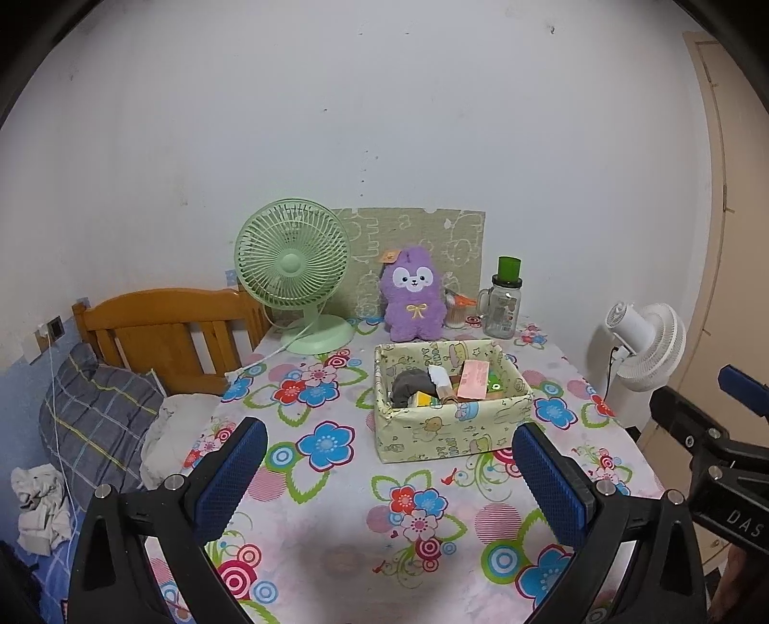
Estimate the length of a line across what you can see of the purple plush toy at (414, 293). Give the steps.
Real size ≈ 13.3 cm
Endpoints: (386, 298), (443, 290)
Size in pixels = √((443 − 386)² + (298 − 290)²) = 58 px
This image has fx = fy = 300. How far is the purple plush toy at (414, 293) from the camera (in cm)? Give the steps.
Depth = focal length × real size / size in pixels = 300 × 13.3 / 58 = 68.8 cm
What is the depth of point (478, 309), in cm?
71.6
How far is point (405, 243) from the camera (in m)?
0.703
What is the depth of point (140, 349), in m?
0.768
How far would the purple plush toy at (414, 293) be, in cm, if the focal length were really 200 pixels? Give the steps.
Depth = focal length × real size / size in pixels = 200 × 13.3 / 58 = 45.9 cm
